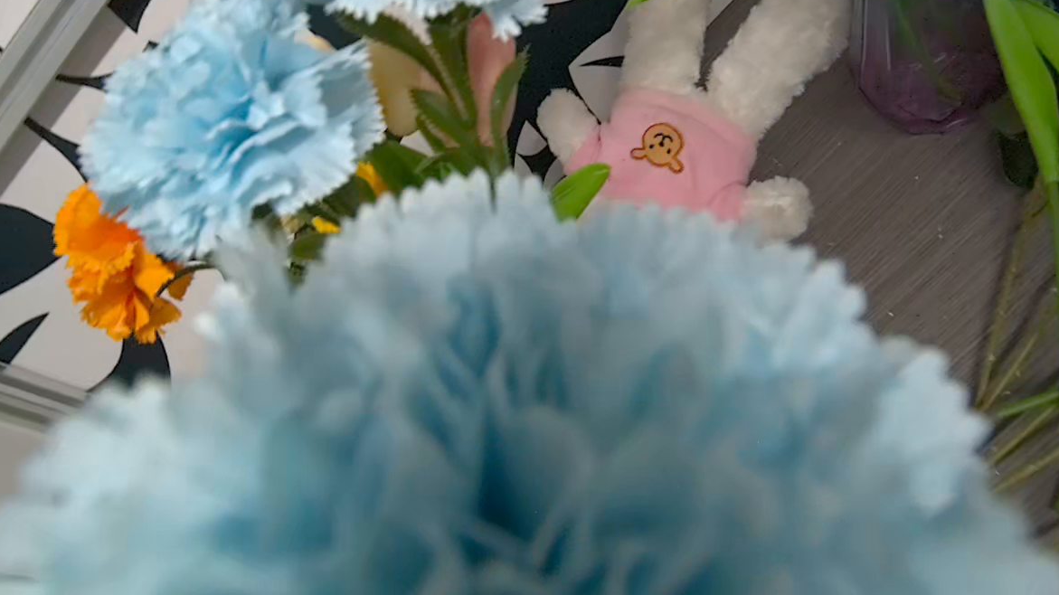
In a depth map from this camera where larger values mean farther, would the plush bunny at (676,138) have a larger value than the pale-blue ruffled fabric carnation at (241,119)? yes
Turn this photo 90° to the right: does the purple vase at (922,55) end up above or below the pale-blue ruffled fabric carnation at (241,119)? below
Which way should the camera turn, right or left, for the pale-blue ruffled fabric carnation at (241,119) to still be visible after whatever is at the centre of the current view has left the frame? left
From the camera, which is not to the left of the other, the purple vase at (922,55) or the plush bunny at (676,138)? the purple vase
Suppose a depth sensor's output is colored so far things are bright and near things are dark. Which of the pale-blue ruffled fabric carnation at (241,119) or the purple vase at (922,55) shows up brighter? the purple vase
